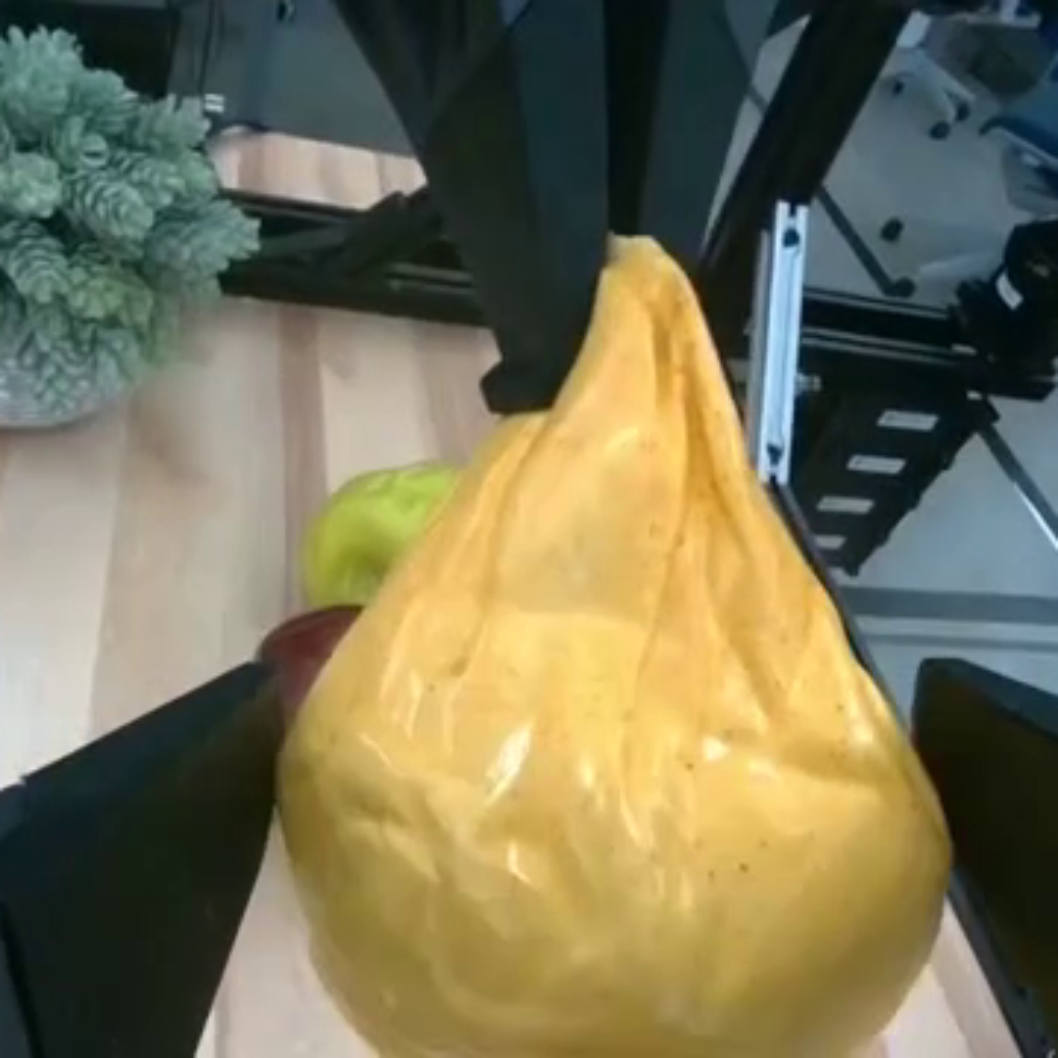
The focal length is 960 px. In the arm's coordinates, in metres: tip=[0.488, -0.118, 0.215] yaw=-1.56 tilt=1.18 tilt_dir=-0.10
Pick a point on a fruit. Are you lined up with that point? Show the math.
Fruit: at (609, 747)
Spot straight below the gripper: (614, 704)
Offset right in the image ~ -0.008 m
Offset up in the image ~ -0.021 m
Image right, in the arm's axes = (cos(yaw), sin(yaw)) = (cos(-1.56), sin(-1.56)) = (0.011, -1.000)
Image up, in the arm's axes = (-sin(yaw), cos(yaw)) = (1.000, 0.011)
Move = offset right * image right + offset up * image up = -0.008 * (0.011, -1.000) + (-0.021) * (1.000, 0.011) = (-0.021, 0.008) m
New position = tip + move = (0.488, -0.118) + (-0.021, 0.008) = (0.467, -0.110) m
Length of the move = sqrt((-0.021)**2 + 0.008**2) = 0.022 m
Lined up (within 0.02 m)? 0.022 >= 0.02, so no
